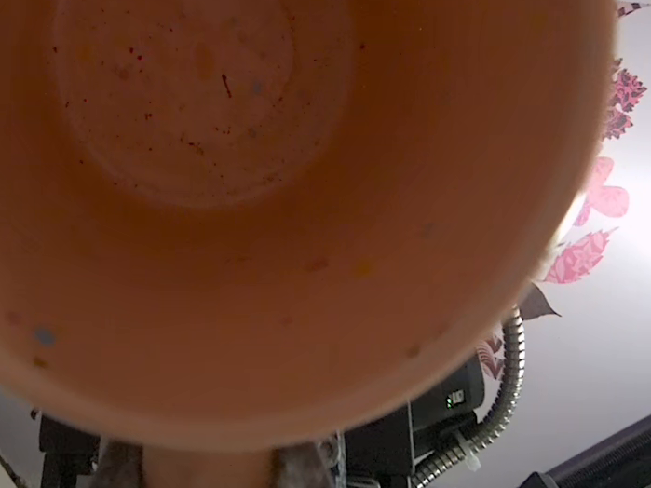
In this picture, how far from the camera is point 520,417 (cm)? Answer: 85.2 cm.
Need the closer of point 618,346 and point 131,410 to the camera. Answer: Point 131,410.
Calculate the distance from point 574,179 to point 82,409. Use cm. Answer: 5.7 cm.
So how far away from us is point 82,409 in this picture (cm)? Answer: 6.7 cm.
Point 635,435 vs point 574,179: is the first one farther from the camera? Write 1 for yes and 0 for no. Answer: 1
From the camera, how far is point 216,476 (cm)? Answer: 8.6 cm.
